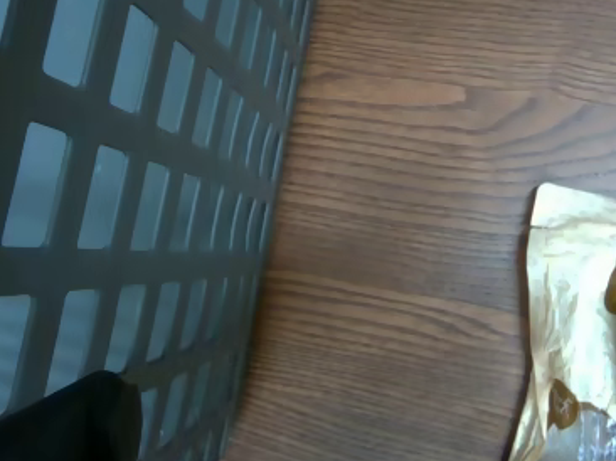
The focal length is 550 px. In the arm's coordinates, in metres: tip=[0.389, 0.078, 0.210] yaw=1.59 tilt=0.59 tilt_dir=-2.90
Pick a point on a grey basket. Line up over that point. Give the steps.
Grey basket: at (81, 34)
Where the gripper would land: (444, 319)
Gap right in the picture ≈ -0.072 m
Gap up in the picture ≈ 0.074 m
Picture right, in the arm's axes = (cos(yaw), sin(yaw)) = (cos(1.59), sin(1.59)) = (-0.019, 1.000)
Picture up, in the arm's axes = (-sin(yaw), cos(yaw)) = (-1.000, -0.019)
Move = gap right * picture right + gap up * picture up = -0.072 * (-0.019, 1.000) + 0.074 * (-1.000, -0.019) = (-0.073, -0.073) m
Target = tip + move = (0.389, 0.078) + (-0.073, -0.073) = (0.316, 0.005) m
Length of the move = sqrt((-0.073)^2 + (-0.073)^2) = 0.103 m
Already lined up (within 0.02 m)? 0.103 >= 0.02, so no
